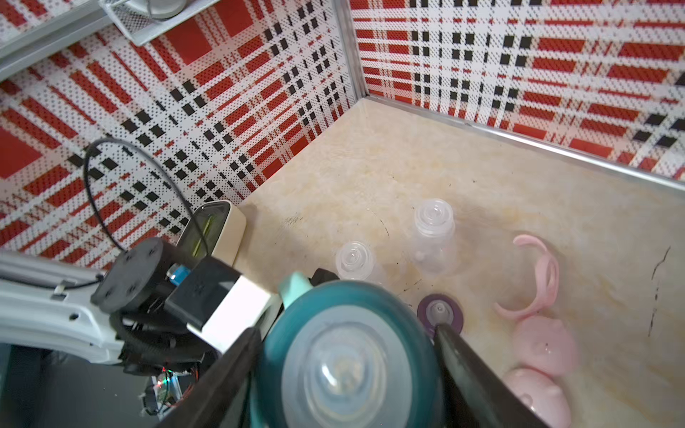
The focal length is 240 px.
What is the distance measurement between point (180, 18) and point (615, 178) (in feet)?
2.73

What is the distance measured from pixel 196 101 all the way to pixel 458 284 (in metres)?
0.66

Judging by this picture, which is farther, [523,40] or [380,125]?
[380,125]

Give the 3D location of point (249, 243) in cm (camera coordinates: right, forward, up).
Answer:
(-23.3, 58.5, -7.5)

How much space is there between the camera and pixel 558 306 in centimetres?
36.0

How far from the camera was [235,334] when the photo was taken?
11.7 cm

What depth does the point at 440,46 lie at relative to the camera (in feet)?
1.92

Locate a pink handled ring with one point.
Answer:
(537, 278)

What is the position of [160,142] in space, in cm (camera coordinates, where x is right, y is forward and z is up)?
(-42.0, 54.5, 14.4)

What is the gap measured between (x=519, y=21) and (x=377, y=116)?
0.38 metres

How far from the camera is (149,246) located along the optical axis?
184mm

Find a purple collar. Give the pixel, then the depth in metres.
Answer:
(440, 310), 0.377 metres

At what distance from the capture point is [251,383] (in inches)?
3.18

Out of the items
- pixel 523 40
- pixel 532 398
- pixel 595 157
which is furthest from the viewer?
pixel 595 157

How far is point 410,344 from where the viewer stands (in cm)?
7.8

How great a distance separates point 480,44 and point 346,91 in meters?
0.44

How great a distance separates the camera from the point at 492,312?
374mm

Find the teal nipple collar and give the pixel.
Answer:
[349, 363]

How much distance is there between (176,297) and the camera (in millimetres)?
123

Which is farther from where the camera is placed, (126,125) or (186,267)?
(126,125)
